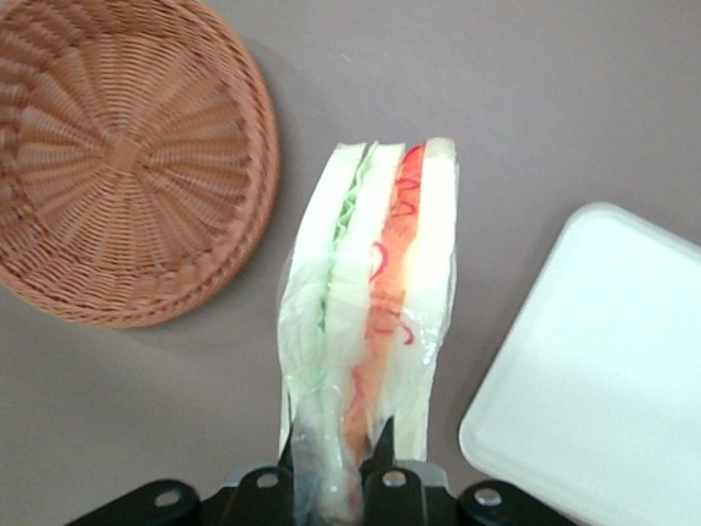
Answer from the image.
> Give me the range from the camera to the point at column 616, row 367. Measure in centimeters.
48.7 centimeters
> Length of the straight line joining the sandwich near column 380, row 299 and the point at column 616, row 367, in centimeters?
40.8 centimeters
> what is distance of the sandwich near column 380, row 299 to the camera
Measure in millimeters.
161 millimeters
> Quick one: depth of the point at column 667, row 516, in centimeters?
49.8 centimeters
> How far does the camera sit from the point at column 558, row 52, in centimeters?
46.5 centimeters
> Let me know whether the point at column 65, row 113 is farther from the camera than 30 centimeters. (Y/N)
Y
